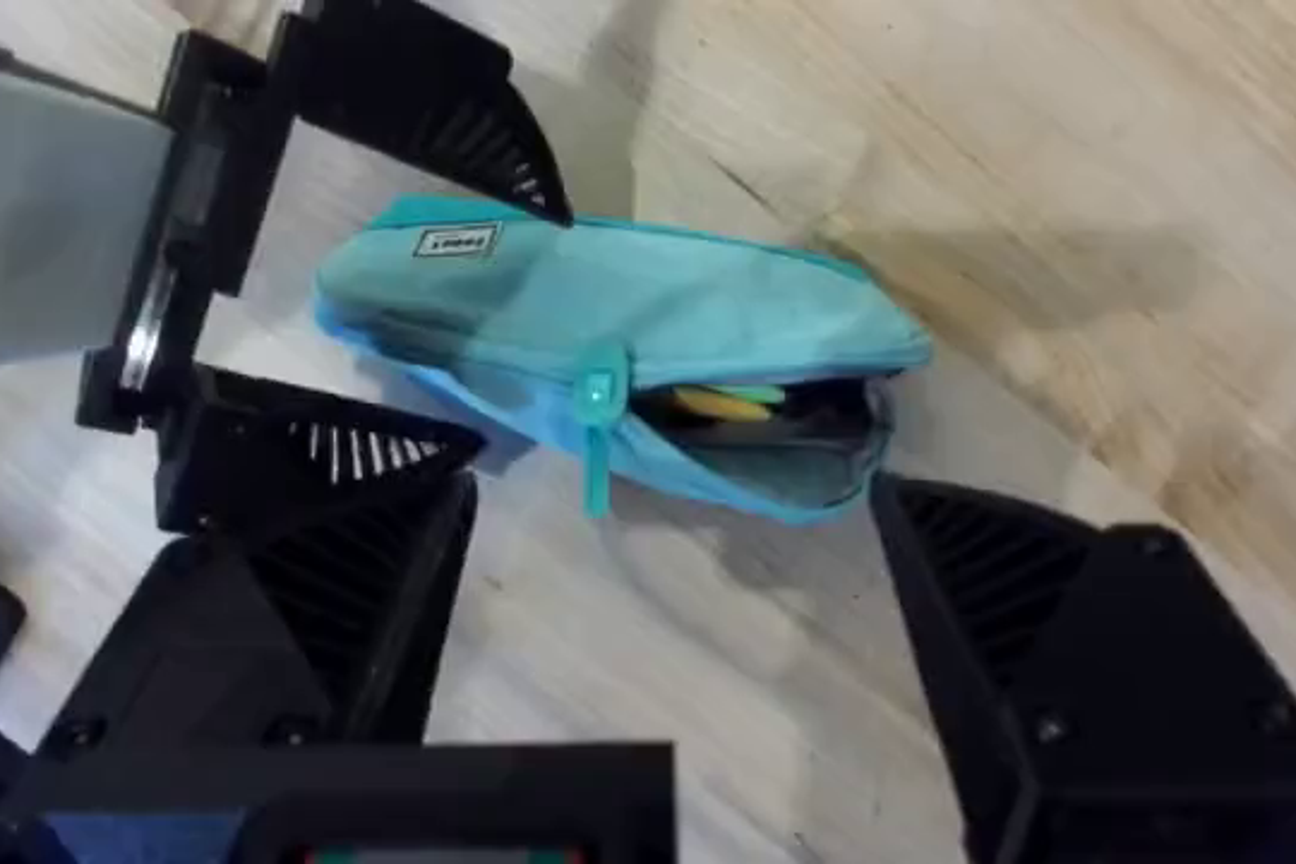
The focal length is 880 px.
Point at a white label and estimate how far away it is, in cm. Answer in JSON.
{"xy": [462, 241], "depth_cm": 34.3}
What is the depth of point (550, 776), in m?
0.097
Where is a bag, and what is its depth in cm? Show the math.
Pixel: (598, 325)
Endpoints: (325, 328), (888, 407)
Size in the image = sqrt((888 - 325)**2 + (407 - 328)**2) = 569 px
Real size ~ 20.9 cm
Depth = focal length * real size / size in the image = 880 * 20.9 / 569 = 32.3 cm
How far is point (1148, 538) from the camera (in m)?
0.138
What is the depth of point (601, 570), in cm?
40.1
